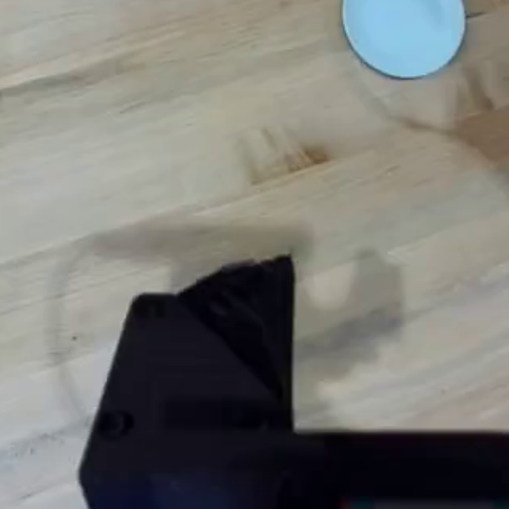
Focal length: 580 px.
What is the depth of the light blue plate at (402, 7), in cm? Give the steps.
Actual size ≈ 11.4 cm
Edges: (343, 15), (465, 15)
Apparent size = 465 - 343 = 122 px
Distance from the camera = focal length × actual size / apparent size = 580 × 11.4 / 122 = 54.2 cm
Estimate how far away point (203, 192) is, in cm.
49.6
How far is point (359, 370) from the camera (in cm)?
50.5
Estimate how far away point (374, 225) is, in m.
0.516
